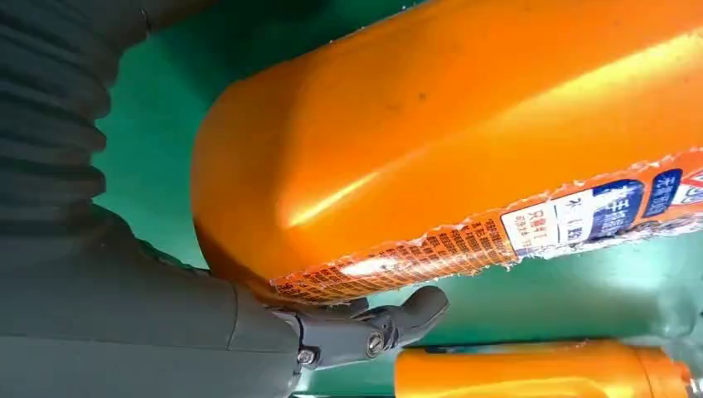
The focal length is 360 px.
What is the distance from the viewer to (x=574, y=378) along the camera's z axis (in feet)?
1.248

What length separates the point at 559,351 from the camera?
0.398m

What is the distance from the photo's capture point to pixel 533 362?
397mm

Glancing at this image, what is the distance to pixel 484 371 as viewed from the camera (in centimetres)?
40.5

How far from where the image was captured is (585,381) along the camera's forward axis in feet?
1.237

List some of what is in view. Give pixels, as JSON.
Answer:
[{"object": "bottle", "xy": [464, 141]}]

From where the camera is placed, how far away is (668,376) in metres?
0.365

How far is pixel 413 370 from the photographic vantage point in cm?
42.4

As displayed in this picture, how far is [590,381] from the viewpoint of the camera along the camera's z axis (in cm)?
37.6
